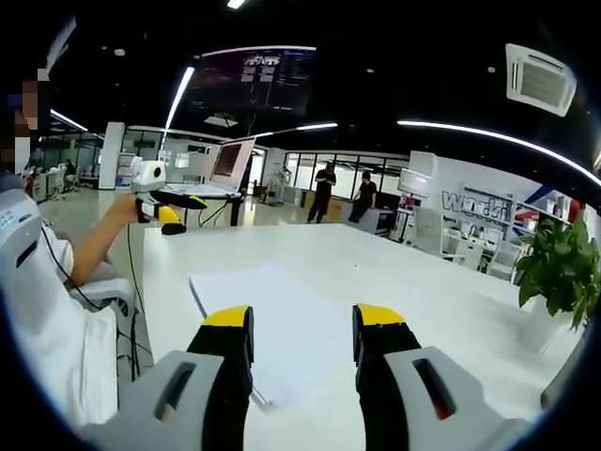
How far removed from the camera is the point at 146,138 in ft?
13.821

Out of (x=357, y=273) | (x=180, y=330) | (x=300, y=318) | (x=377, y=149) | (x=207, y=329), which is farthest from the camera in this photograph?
(x=377, y=149)

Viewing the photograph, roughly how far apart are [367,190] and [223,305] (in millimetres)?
4545

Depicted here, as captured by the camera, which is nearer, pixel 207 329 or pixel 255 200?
pixel 207 329

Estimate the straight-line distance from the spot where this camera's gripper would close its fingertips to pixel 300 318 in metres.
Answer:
0.232

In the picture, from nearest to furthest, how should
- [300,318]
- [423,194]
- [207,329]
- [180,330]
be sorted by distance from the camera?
1. [207,329]
2. [180,330]
3. [300,318]
4. [423,194]

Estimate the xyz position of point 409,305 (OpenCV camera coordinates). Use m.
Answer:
(0.269, 0.205, 0.406)

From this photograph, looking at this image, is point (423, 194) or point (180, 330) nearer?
point (180, 330)

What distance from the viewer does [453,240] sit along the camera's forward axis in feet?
6.646

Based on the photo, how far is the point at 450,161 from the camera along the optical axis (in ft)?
12.344

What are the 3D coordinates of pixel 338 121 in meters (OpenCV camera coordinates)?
(0.871, -2.374, 4.157)

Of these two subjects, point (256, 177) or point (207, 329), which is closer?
point (207, 329)

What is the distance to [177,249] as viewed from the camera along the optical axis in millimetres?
499

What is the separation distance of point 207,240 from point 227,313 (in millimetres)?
615

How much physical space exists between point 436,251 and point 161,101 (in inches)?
220.16

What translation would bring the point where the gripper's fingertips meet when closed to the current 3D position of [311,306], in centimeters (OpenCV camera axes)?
(0.9, 11.3, 24.5)

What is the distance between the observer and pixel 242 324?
8.3 cm

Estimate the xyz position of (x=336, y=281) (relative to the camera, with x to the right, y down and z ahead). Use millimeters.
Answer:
(93, 155, 504)

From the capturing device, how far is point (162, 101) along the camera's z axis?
308.9 centimetres

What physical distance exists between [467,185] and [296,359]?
205.02 inches

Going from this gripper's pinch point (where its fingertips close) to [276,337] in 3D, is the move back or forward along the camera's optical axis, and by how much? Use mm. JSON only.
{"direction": "forward", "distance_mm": 140}

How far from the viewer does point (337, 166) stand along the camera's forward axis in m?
5.223

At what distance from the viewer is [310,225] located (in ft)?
3.994

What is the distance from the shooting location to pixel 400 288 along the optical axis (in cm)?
49.9

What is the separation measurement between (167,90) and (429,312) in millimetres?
4919

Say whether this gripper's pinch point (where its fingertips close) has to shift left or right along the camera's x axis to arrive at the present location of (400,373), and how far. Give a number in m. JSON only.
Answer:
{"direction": "right", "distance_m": 0.022}

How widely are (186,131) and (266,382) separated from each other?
6.215 meters
